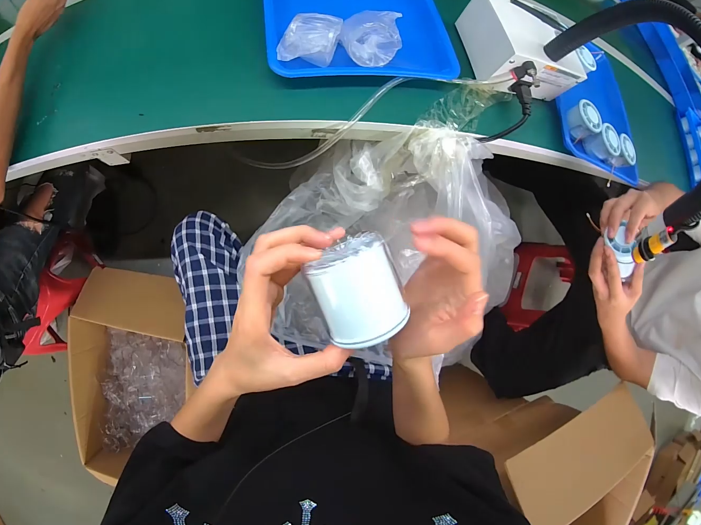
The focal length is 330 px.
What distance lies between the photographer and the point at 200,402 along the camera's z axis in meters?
0.258

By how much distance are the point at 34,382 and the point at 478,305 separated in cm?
153.5

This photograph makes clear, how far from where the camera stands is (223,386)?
23.6 centimetres

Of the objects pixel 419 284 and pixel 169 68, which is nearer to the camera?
pixel 419 284

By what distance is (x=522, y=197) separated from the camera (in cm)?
129.3

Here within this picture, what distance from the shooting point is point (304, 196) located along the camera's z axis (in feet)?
1.584

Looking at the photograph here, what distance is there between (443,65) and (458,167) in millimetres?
143

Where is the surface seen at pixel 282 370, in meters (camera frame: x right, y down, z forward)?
(-0.045, 0.075, 0.213)

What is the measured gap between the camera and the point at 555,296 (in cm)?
128.8

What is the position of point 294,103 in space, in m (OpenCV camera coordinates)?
(-0.065, -0.200, 0.368)

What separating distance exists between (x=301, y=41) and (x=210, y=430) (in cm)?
44.9

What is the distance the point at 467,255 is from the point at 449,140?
0.258 metres

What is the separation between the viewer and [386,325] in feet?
0.665

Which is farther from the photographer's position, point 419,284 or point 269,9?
point 269,9

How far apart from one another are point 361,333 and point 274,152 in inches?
37.81

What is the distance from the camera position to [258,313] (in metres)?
0.195

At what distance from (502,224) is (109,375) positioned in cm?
112.6

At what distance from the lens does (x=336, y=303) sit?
199mm

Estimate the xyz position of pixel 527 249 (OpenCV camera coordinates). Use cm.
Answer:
(72.0, -5.3, 118.1)

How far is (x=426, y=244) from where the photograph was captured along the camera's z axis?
0.197 metres
